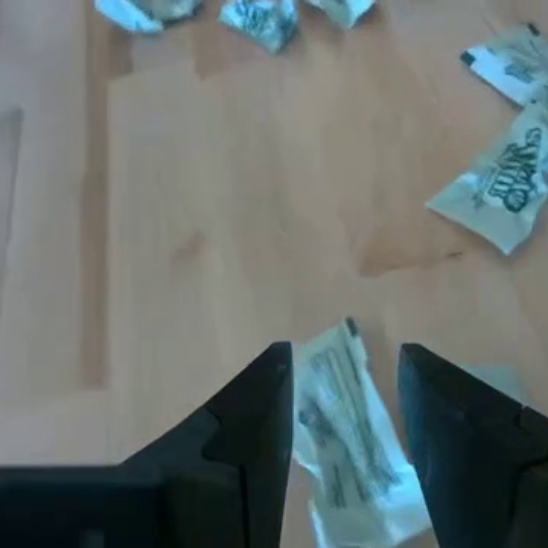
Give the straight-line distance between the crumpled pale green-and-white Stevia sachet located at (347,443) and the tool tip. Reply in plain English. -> The gap from the gripper tips to the crumpled pale green-and-white Stevia sachet located at (347,443) is around 34 mm.
